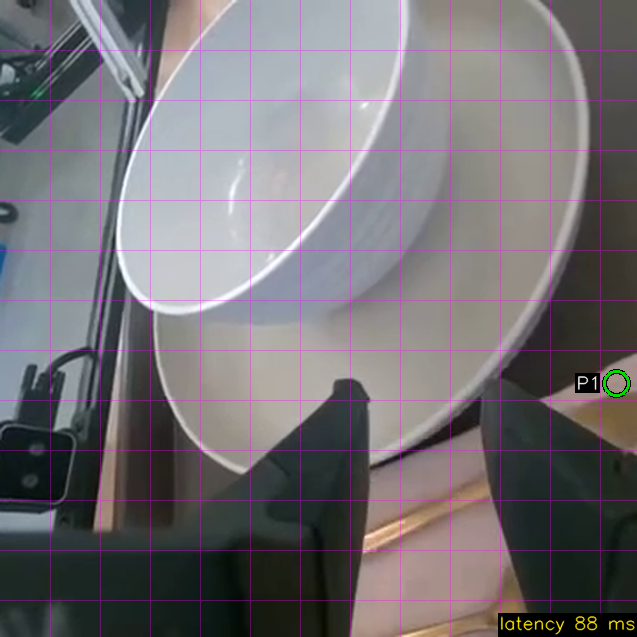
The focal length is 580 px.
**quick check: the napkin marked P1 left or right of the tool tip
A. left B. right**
B

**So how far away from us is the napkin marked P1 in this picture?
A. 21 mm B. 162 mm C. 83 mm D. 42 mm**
B

